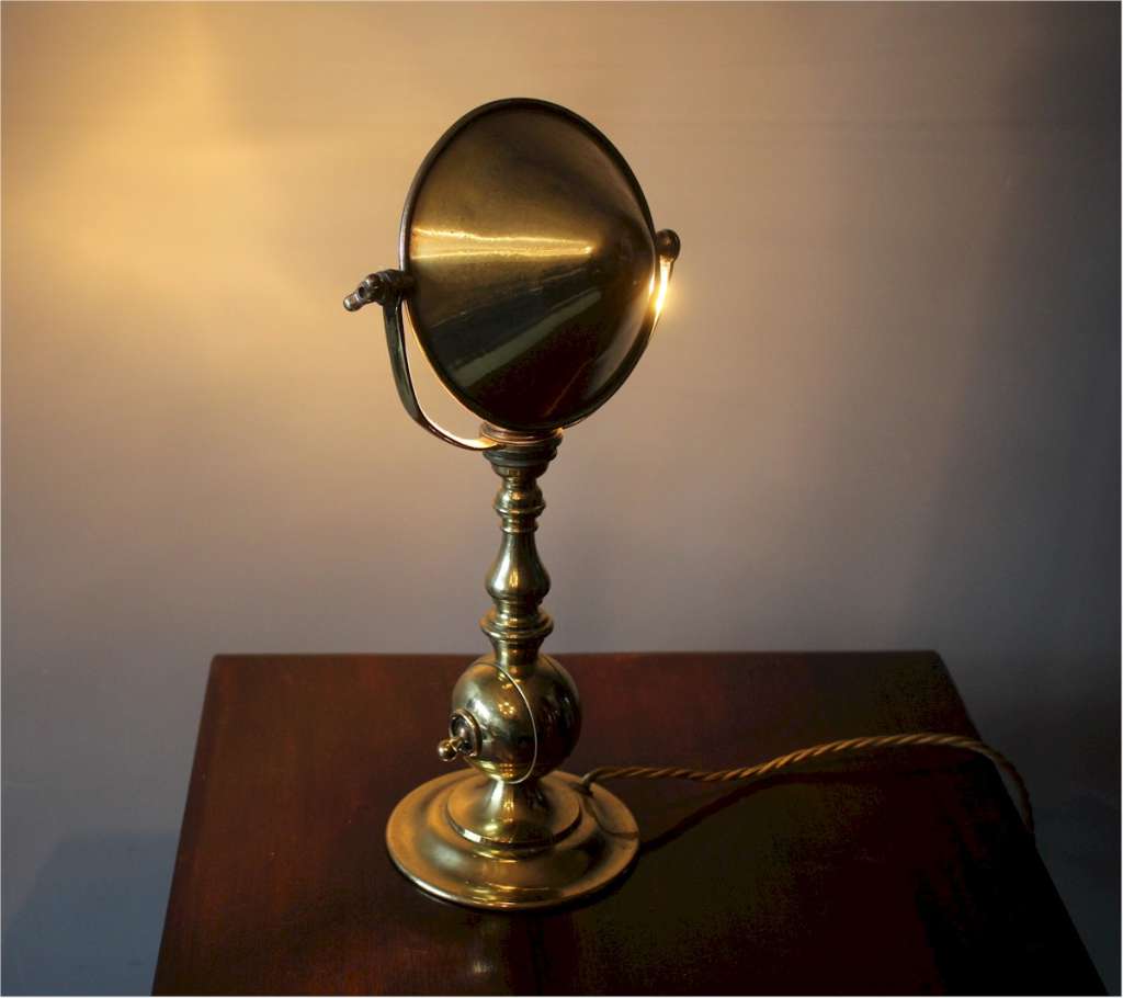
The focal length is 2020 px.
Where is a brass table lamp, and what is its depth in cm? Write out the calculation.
Location: (529, 369)
Edges: (507, 907), (523, 99)
Apparent size = √((523 - 507)² + (907 - 99)²) = 808 px
Physical size ≈ 40.7 cm
Distance from the camera = focal length × physical size / apparent size = 2020 × 40.7 / 808 = 101.8 cm
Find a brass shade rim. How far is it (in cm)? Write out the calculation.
Location: (424, 332)
Edges: (509, 100), (543, 430)
Apparent size = √((543 - 509)² + (430 - 100)²) = 332 px
Physical size ≈ 16.7 cm
Distance from the camera = focal length × physical size / apparent size = 2020 × 16.7 / 332 = 101.6 cm
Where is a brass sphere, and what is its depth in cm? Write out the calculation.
Location: (515, 718)
Edges: (453, 714), (579, 723)
Apparent size = √((579 - 453)² + (723 - 714)²) = 126 px
Physical size ≈ 6.9 cm
Distance from the camera = focal length × physical size / apparent size = 2020 × 6.9 / 126 = 110.6 cm
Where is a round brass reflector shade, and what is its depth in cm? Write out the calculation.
Location: (528, 265)
Edges: (512, 101), (546, 429)
Apparent size = √((546 - 512)² + (429 - 101)²) = 330 px
Physical size ≈ 16.1 cm
Distance from the camera = focal length × physical size / apparent size = 2020 × 16.1 / 330 = 98.6 cm
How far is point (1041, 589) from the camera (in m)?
1.580
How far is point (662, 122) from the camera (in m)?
1.389
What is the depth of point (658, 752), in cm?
123.0
